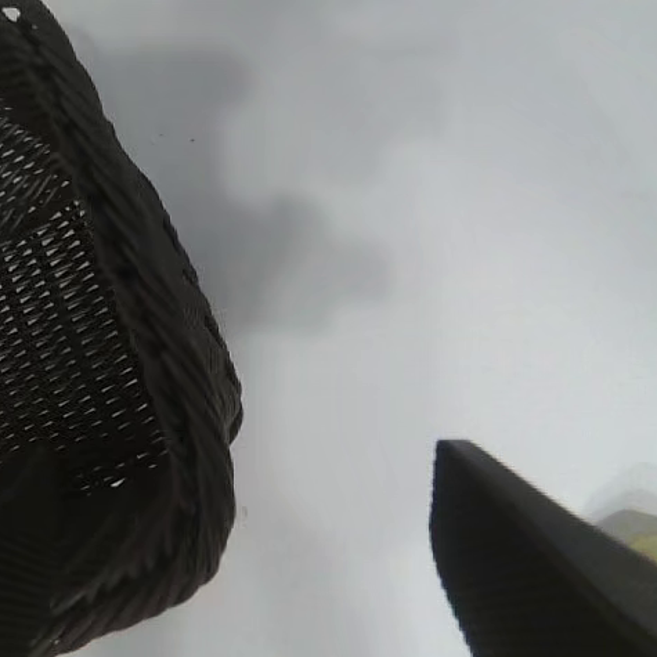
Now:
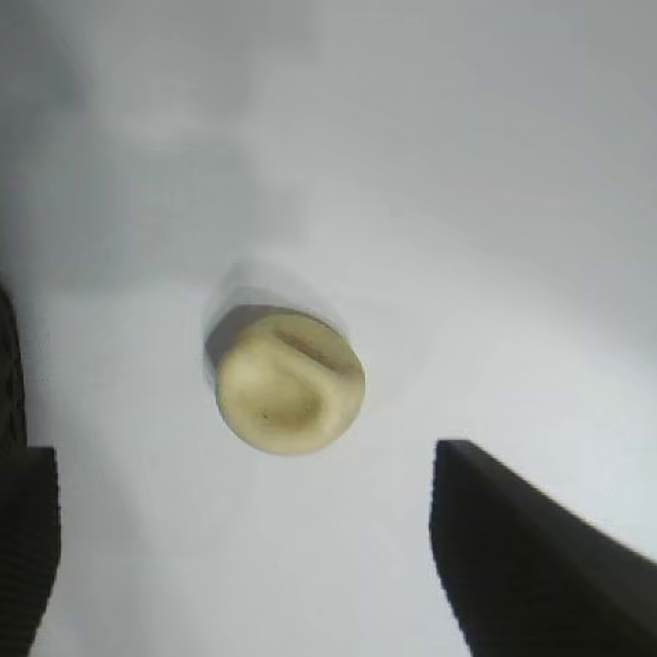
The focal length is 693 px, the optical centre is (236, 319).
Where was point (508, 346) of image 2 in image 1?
out of view
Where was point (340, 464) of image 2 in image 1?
out of view
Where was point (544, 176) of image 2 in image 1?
out of view
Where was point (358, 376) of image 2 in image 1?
out of view
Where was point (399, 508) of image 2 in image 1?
out of view
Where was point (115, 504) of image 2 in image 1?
out of view
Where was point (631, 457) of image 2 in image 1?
out of view
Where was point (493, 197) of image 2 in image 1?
out of view
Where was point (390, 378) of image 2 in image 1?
out of view
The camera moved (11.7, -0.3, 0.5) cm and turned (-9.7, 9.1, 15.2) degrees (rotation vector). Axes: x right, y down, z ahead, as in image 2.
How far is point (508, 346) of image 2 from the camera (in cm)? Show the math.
In image 1: out of view, so can't triangulate
Estimated depth ≈ 28.8 cm
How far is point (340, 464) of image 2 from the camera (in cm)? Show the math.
In image 1: out of view, so can't triangulate
Estimated depth ≈ 31.3 cm
